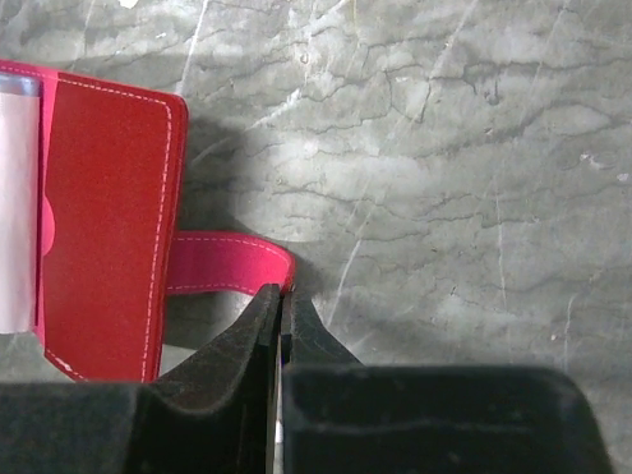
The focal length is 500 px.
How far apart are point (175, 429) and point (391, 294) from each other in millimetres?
125

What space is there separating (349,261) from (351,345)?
0.096 ft

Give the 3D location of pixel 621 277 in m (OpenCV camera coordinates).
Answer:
(0.087, 0.012, 0.144)

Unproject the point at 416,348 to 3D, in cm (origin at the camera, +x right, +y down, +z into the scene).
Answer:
(3.3, 3.6, 16.4)

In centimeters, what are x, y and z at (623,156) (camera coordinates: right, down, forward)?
(8.3, -2.2, 13.7)

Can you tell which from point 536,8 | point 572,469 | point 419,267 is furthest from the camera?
point 419,267

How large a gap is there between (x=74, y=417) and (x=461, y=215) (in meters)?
0.134

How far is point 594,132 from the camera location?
137mm

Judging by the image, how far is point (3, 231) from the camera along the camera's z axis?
0.174 meters

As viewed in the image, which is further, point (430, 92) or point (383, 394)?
point (430, 92)

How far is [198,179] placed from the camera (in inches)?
6.71

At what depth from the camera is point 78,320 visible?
0.563 feet

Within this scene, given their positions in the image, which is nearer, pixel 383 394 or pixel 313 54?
pixel 383 394

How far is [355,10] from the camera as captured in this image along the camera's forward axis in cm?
14.6

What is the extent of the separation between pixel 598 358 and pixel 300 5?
137mm

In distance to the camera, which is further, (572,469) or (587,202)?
(587,202)

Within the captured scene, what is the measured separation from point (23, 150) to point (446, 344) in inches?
6.16

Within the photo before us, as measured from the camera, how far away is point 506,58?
13.9cm

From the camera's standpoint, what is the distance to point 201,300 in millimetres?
181

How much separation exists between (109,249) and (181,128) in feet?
0.160

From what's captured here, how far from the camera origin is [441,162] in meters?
0.149

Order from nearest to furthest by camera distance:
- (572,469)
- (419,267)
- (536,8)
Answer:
1. (572,469)
2. (536,8)
3. (419,267)

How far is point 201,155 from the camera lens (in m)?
0.168
